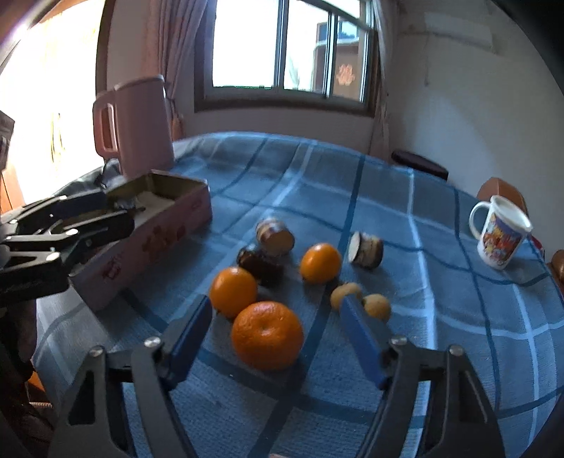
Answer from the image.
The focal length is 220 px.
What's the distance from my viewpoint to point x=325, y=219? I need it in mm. 285mm
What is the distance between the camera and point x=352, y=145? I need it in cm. 196.0cm
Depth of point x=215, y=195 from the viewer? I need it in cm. 33.1cm
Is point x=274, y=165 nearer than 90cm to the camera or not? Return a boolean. True
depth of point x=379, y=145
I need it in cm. 202.9cm
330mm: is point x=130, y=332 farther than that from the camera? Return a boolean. False
